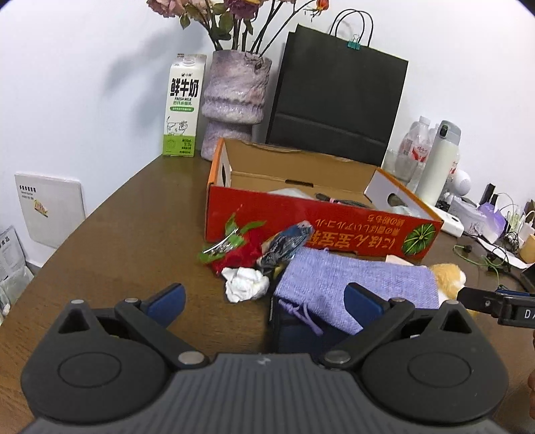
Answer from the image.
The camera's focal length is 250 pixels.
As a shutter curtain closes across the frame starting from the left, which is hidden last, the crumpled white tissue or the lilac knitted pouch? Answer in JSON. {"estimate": "the lilac knitted pouch"}
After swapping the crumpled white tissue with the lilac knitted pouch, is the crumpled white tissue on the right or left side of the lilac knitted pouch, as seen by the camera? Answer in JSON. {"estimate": "right"}
